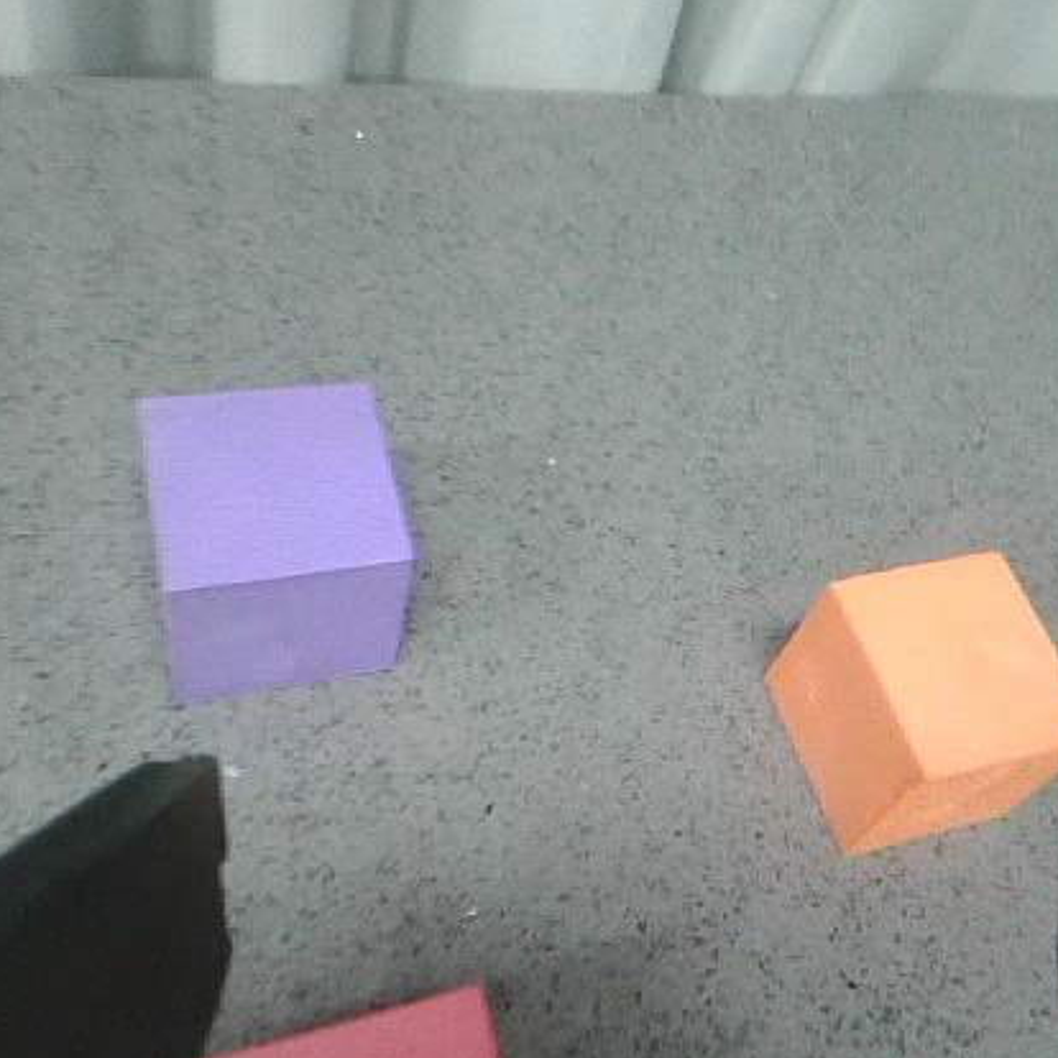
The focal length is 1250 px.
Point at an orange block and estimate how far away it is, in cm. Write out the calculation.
Pixel: (928, 701)
Edge pixels: (797, 752), (1049, 639)
Apparent size = √((1049 − 797)² + (752 − 639)²) = 276 px
True size ≈ 8.1 cm
Distance from the camera = focal length × true size ÷ apparent size = 1250 × 8.1 ÷ 276 = 36.7 cm
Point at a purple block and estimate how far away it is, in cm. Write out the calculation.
Pixel: (279, 525)
Edge pixels: (264, 391), (302, 682)
Apparent size = √((302 − 264)² + (682 − 391)²) = 293 px
True size ≈ 8.2 cm
Distance from the camera = focal length × true size ÷ apparent size = 1250 × 8.2 ÷ 293 = 35.0 cm
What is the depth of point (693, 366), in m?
0.473
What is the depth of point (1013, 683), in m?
0.347
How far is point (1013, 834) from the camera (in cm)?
39.0
